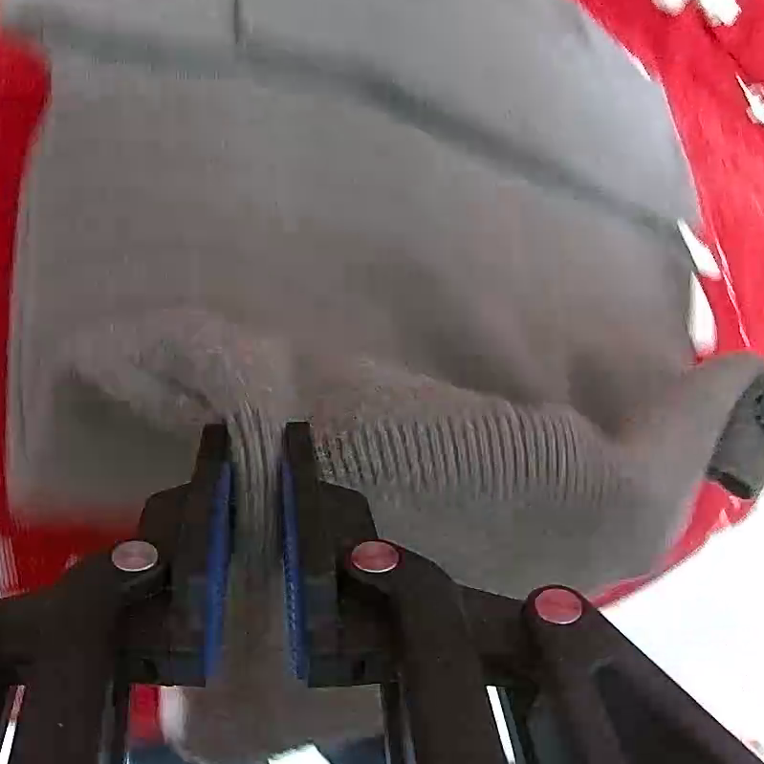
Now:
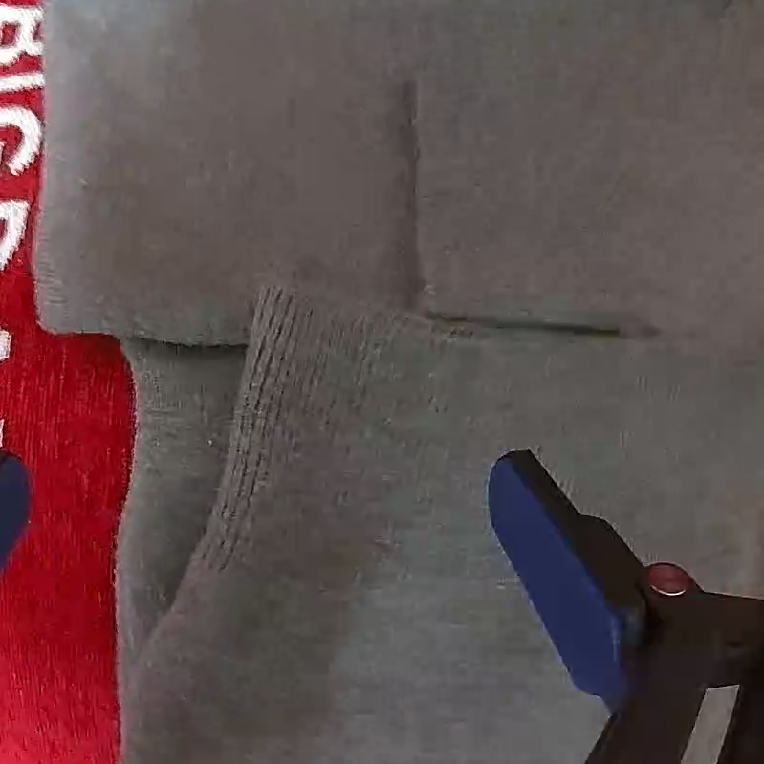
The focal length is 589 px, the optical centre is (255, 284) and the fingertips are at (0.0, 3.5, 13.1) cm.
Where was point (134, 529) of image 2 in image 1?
[42, 156]
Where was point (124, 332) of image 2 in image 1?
[56, 32]
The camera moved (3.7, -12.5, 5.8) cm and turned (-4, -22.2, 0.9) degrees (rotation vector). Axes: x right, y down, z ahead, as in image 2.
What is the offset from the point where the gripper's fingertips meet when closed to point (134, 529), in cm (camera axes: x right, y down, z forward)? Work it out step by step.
Match in image 1: (42, 156)
Lens distortion: large, but it mostly cancels out here
Corrected for the turn = (42, 156) rotated by (4, 22.2, -0.9) degrees = (275, 122)
Parallax in y = 122 - 529 = -407 px
Pixels from centre = 122 - 284 = -162 px
Depth = (focal length * move down - pixels from centre * move ahead) / parallax = (589 * (-12.5) - (-162) * 5.8) / (-407) = (-7362.5 - (-939.6)) / (-407) = -6422.9 / (-407) = 15.8 cm
Right of the camera ~ -3.5 cm
Down from the camera ~ 7.1 cm
From the fingertips = (right, down, depth) - fingertips = (-3.5, 7.1, 15.8) - (0.0, 3.5, 13.1) = (-3.5, 3.6, 2.7) cm
Between the fingers? no
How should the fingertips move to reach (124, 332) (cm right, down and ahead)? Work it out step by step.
Match in image 1: (56, 32)
Lens distortion: too large to triangulate
Depth by eye ~ 15.1 cm
Right of the camera = (x - centre x) * depth / focal length = (124 - 255) * 15.1 / 589 = -3.4 cm
Down from the camera = (y - centre y) * depth / focal length = (332 - 284) * 15.1 / 589 = 1.2 cm
From the fingertips = (right, down, depth) - fingertips = (-3.4, 1.2, 15.1) - (0.0, 3.5, 13.1) = (-3.4, -2.3, 2.0) cm
Between the fingers? no
